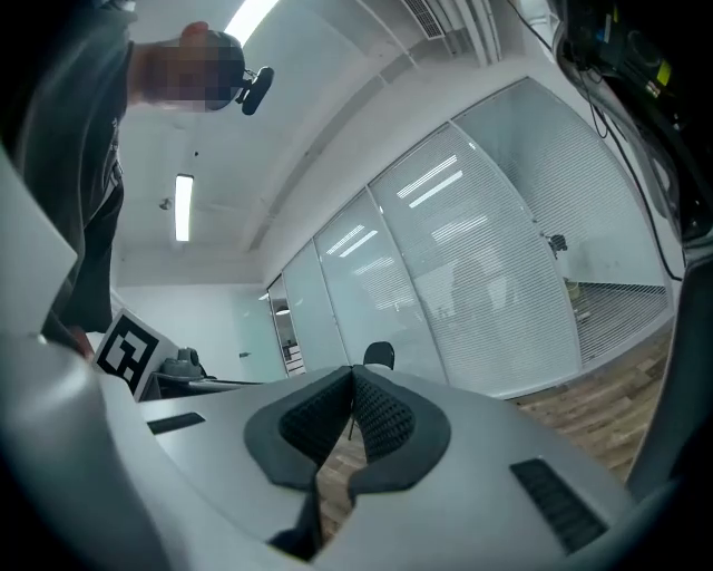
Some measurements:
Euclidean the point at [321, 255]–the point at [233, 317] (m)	2.4
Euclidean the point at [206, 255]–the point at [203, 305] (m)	1.2
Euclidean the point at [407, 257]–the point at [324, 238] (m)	1.3
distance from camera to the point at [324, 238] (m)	2.3
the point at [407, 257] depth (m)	1.5
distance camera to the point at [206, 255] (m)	3.1
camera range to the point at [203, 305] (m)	2.7
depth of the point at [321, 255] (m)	2.4
